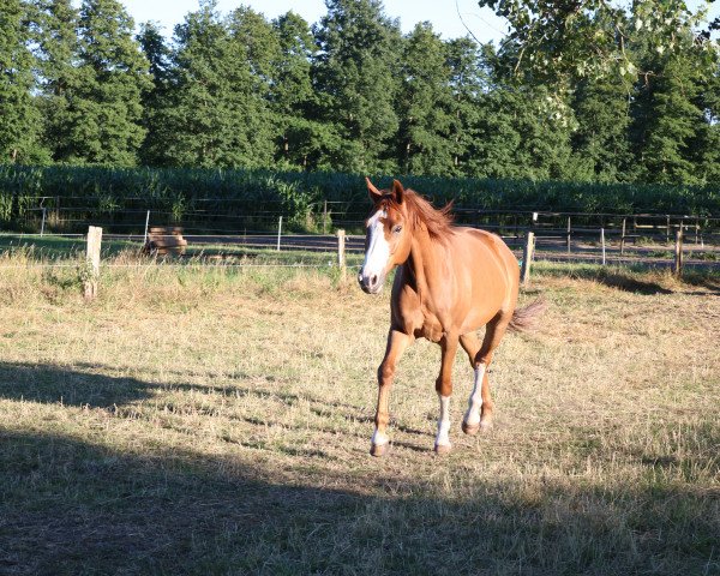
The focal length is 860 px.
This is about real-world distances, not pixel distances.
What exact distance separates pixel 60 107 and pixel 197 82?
9223mm

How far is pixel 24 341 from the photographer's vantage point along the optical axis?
12617 millimetres

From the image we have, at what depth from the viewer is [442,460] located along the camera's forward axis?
7.08 m

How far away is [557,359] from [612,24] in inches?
186

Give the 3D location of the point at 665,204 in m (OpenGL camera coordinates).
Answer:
(17.20, 4.70, -48.72)

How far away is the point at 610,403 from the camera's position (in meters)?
9.39

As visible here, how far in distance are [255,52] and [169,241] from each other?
43.9 meters

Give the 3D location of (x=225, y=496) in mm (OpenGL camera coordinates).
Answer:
(-931, -1435, -5961)

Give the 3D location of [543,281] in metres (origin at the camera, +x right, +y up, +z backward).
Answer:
(4.36, 0.16, -20.59)

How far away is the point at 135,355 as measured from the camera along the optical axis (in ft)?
38.6

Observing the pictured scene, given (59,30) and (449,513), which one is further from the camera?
(59,30)

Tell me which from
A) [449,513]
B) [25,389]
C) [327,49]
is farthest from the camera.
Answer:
[327,49]

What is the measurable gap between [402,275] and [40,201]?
3801cm

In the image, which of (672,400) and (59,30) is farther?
(59,30)

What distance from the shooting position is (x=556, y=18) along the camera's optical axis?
1221cm

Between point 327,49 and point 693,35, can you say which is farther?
point 327,49

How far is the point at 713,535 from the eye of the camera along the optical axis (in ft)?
16.9

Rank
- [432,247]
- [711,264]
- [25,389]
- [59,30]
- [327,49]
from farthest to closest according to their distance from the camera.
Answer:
[327,49] → [59,30] → [711,264] → [25,389] → [432,247]

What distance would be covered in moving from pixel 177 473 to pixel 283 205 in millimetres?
37531

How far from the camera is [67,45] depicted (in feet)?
197

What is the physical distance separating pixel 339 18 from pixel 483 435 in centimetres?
7166

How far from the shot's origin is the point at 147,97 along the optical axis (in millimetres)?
63656

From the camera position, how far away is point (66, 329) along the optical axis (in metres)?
13.6
